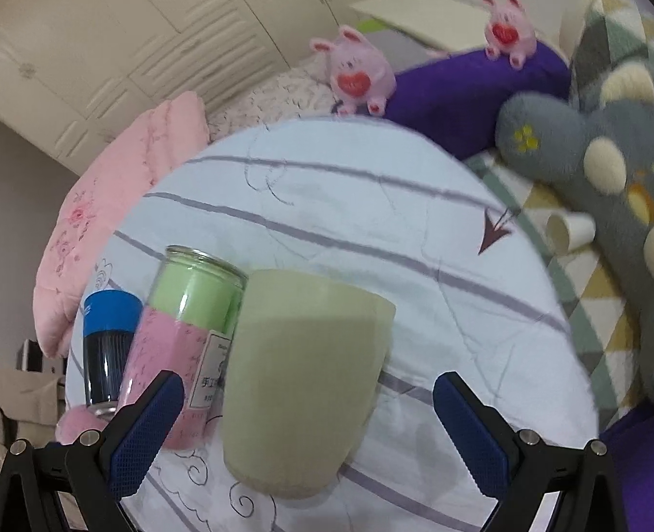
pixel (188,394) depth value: 159mm.
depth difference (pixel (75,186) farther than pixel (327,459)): 950mm.
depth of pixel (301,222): 225mm.
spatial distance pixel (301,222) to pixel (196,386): 139mm.
